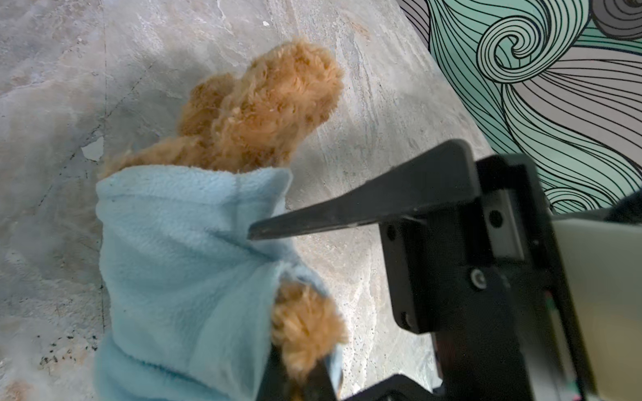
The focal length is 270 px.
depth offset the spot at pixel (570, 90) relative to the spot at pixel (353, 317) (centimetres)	22.9
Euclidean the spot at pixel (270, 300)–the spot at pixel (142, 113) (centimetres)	23.3
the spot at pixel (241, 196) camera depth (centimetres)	11.6
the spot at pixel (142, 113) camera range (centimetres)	23.3
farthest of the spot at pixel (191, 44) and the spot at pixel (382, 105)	spot at pixel (382, 105)
